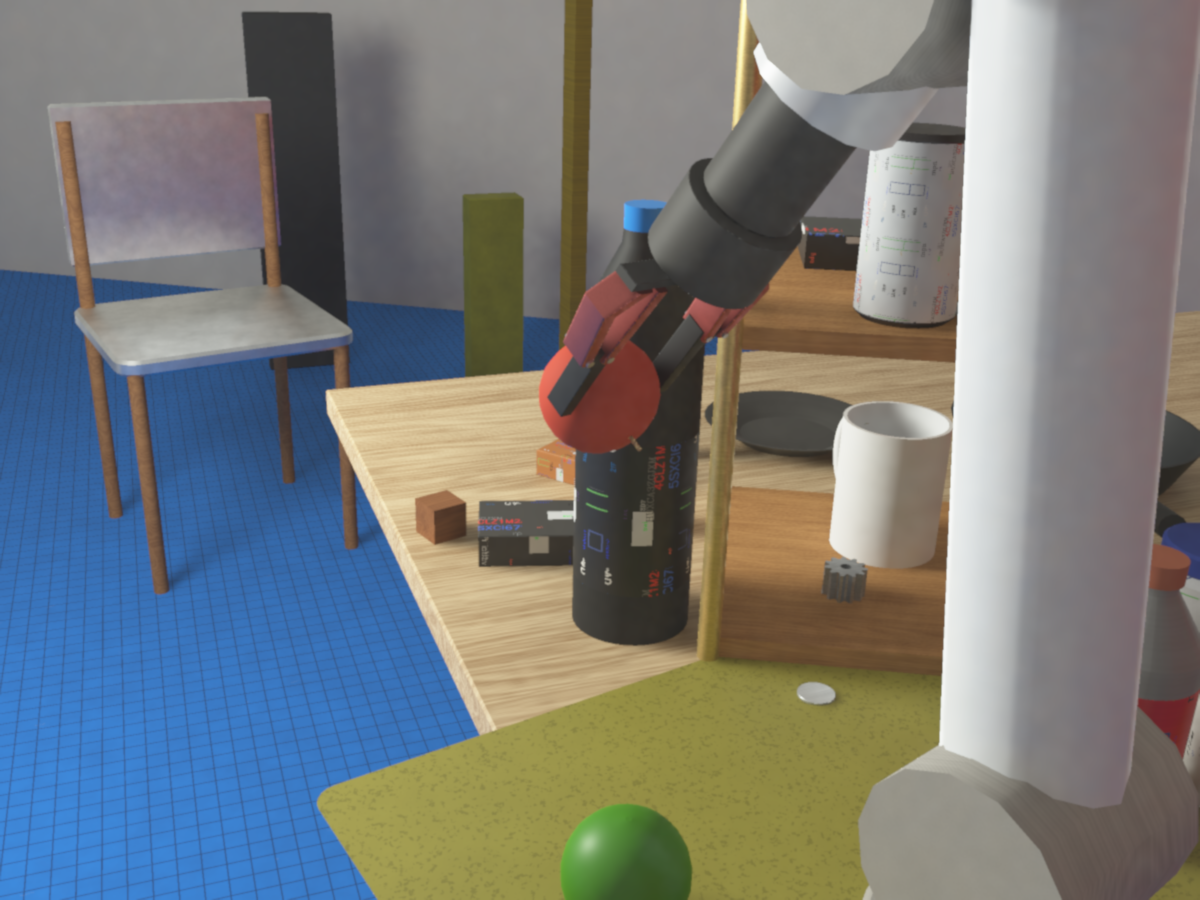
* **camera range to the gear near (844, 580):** 0.906 meters
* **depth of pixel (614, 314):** 0.610 meters
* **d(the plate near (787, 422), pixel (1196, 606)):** 0.591 meters
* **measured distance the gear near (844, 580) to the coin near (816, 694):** 0.115 meters
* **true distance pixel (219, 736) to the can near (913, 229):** 1.488 meters
